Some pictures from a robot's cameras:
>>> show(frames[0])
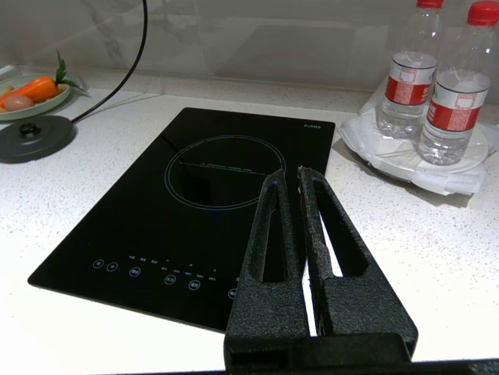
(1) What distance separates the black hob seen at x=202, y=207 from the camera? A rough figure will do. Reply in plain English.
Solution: Somewhere near 47 cm.
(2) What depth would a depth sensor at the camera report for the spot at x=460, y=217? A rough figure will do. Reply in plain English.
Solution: Close to 43 cm.
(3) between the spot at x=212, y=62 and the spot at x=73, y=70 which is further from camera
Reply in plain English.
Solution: The spot at x=73, y=70 is the farther one.
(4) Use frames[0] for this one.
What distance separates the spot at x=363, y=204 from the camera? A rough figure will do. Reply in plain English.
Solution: I'd estimate 46 cm.
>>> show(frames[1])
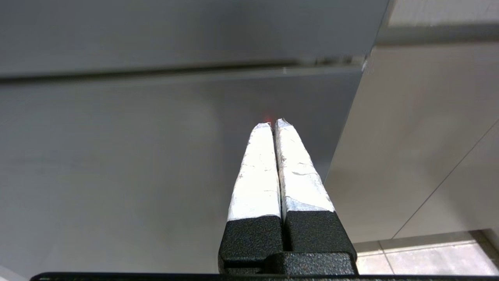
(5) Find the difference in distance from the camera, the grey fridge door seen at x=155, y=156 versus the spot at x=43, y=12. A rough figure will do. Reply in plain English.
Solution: The grey fridge door seen at x=155, y=156 sits 12 cm further back.
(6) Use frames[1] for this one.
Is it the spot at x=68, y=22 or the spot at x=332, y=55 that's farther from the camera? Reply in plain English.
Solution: It would be the spot at x=332, y=55.
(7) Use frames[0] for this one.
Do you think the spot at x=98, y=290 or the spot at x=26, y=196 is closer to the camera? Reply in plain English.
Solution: The spot at x=98, y=290, by the look of it.
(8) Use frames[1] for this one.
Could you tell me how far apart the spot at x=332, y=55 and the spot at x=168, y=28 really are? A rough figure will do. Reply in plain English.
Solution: Straight line: 16 cm.
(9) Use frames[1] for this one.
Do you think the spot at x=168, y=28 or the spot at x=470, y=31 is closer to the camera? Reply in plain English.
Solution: The spot at x=168, y=28 is nearer the lens.
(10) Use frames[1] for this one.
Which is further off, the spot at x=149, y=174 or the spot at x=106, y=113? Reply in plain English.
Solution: The spot at x=149, y=174, it's more distant.
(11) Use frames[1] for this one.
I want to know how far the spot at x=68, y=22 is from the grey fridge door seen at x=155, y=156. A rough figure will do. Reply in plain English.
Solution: Estimated: 16 cm.
